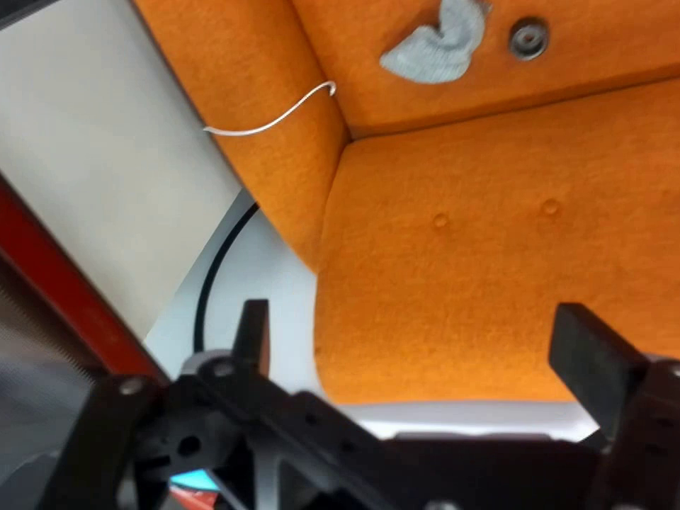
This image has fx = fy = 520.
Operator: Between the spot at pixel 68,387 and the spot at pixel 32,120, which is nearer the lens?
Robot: The nearer one is the spot at pixel 68,387.
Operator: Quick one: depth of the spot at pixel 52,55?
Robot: I'd estimate 77.3 cm.
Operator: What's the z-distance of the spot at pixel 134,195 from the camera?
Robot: Close to 89.2 cm.
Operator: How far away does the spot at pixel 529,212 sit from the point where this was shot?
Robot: 84.4 cm from the camera.
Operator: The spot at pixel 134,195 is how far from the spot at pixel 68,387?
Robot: Just about 49.4 cm.
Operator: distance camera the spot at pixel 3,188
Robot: 41.2 cm, roughly.
